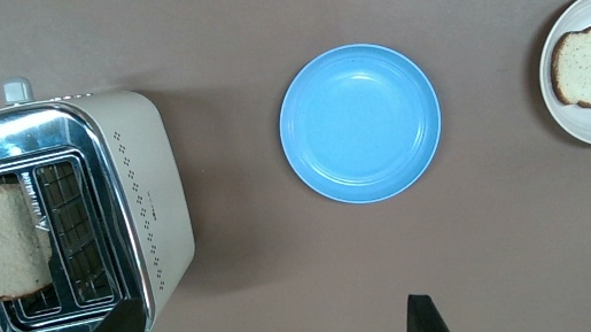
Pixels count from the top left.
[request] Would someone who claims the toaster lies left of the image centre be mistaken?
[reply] no
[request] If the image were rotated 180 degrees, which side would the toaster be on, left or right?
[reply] right
